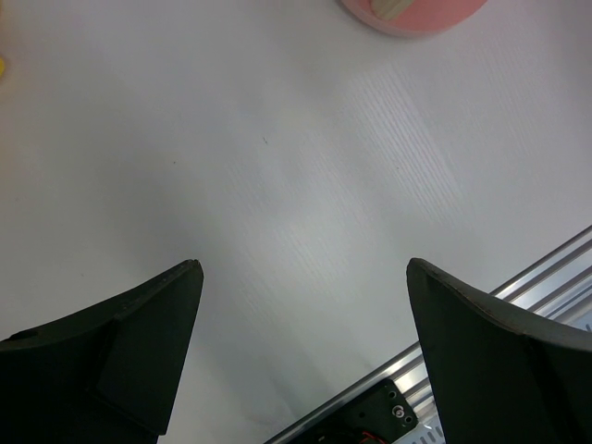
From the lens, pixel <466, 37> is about 13.6 inches away.
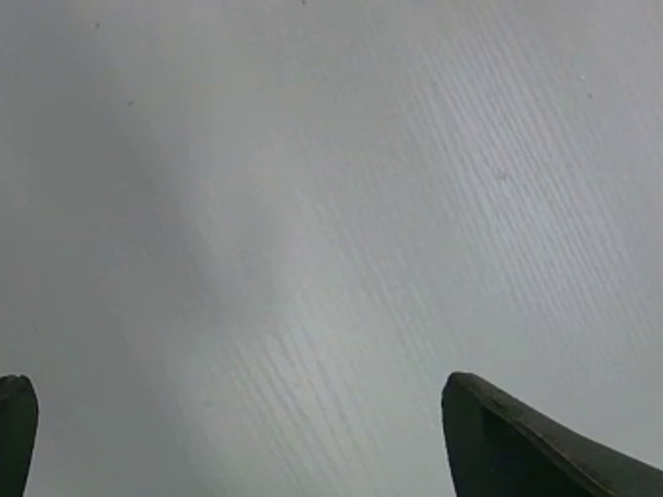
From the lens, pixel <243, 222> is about 12.6 inches away.
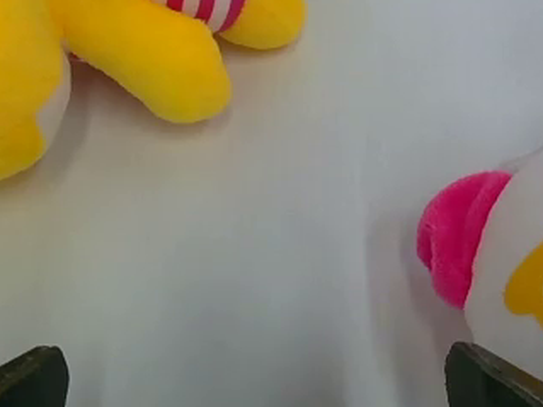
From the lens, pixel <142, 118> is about 9.7 inches away.
